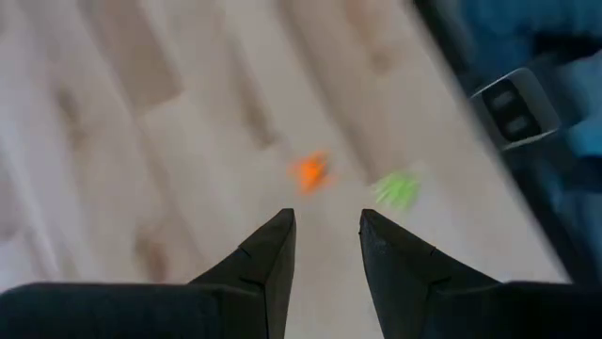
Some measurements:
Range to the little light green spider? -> 21.7 cm
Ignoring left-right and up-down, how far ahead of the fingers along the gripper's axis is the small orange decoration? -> 10.8 cm
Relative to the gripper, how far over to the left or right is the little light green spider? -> right 5.7 cm
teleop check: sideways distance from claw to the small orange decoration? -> left 0.5 cm
